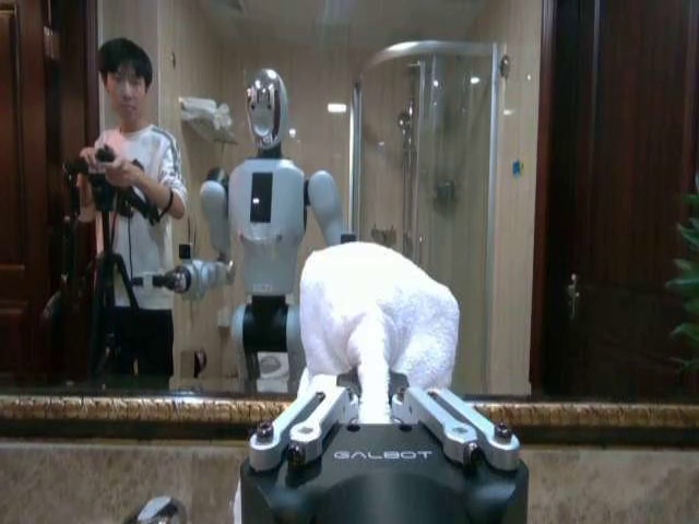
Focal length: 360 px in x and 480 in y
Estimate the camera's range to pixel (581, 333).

Roughly 1.48 metres.

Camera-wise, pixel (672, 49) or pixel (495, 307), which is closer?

Pixel (672, 49).

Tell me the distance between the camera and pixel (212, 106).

Roughly 1.99 metres.

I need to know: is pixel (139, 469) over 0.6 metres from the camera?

Nope.

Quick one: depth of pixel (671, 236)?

Roughly 1.07 metres.

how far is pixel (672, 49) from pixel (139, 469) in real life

Roughly 1.52 metres.

